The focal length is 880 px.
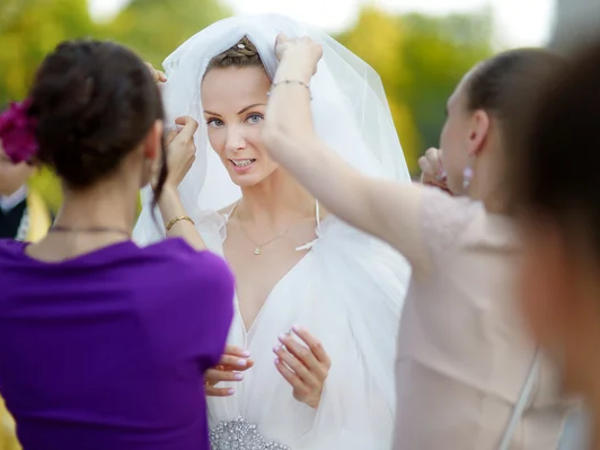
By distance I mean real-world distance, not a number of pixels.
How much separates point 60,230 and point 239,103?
960 millimetres

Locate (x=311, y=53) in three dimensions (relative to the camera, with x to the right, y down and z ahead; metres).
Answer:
(0.02, -0.36, 1.85)

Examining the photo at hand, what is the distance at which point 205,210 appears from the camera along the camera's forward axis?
263 centimetres

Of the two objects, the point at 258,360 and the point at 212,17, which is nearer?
the point at 258,360

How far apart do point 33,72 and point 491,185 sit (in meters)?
0.86

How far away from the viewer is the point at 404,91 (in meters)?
22.4

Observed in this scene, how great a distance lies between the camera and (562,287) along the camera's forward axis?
785 mm

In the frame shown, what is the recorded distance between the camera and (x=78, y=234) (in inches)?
62.4

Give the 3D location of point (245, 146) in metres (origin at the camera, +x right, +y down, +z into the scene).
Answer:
(-0.15, -0.22, 2.44)

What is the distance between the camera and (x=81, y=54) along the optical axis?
1.57 meters

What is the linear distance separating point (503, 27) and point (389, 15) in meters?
5.58

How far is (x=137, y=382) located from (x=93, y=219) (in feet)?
1.00

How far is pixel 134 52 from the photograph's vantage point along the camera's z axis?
5.39 ft

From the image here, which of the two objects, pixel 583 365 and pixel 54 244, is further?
pixel 54 244

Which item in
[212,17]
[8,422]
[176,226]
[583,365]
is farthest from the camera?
[212,17]

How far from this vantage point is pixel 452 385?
1.49 metres

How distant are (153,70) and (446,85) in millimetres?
22968

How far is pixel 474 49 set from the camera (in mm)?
26339

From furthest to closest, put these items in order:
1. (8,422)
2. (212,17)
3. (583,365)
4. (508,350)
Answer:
(212,17) > (8,422) > (508,350) > (583,365)

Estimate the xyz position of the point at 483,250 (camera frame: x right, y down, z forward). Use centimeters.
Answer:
(30, 4, 144)

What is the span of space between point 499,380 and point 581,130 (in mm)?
825

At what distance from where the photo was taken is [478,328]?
4.83 feet

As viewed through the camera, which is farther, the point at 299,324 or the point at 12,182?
the point at 12,182
